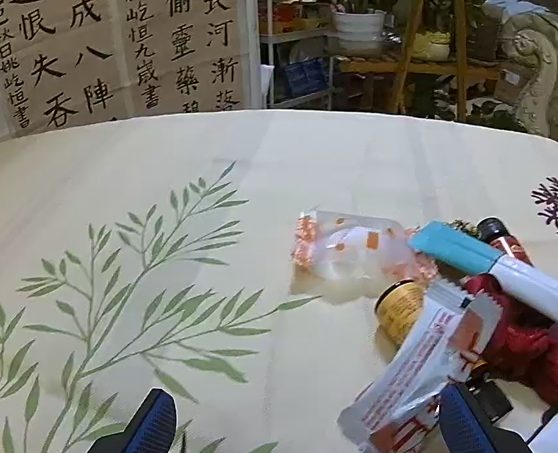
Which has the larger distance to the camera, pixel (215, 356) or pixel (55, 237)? pixel (55, 237)
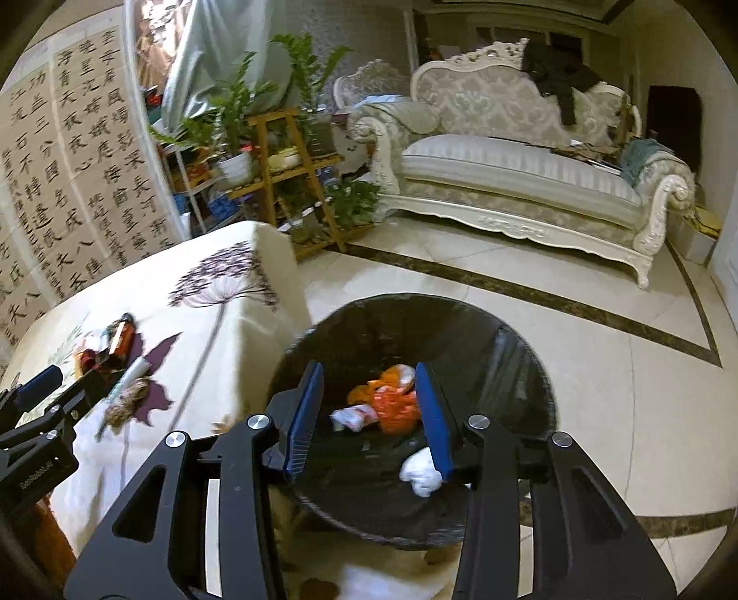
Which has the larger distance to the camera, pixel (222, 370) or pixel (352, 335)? pixel (352, 335)
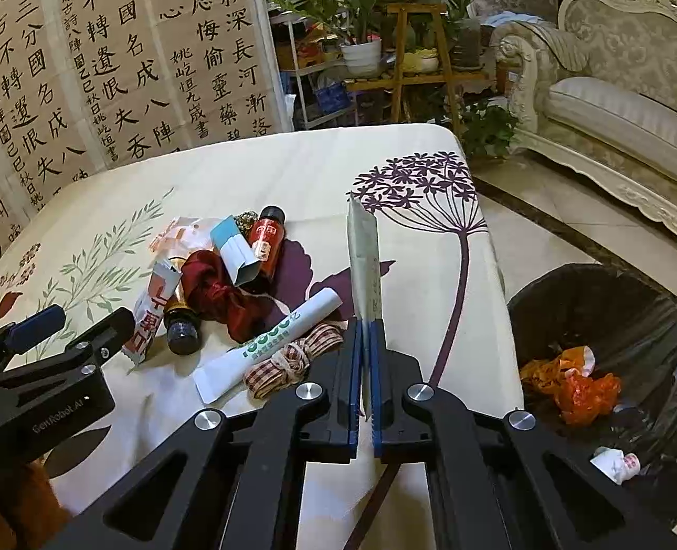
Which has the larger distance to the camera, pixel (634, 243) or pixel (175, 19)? pixel (634, 243)
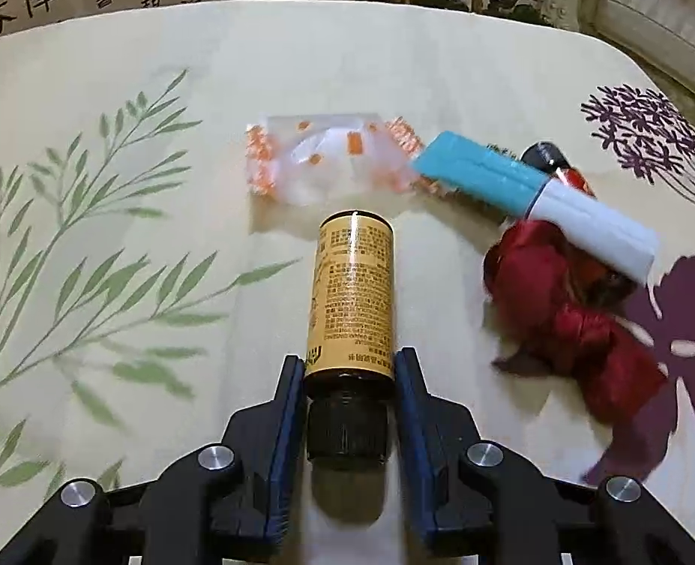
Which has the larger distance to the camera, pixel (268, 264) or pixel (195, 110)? pixel (195, 110)
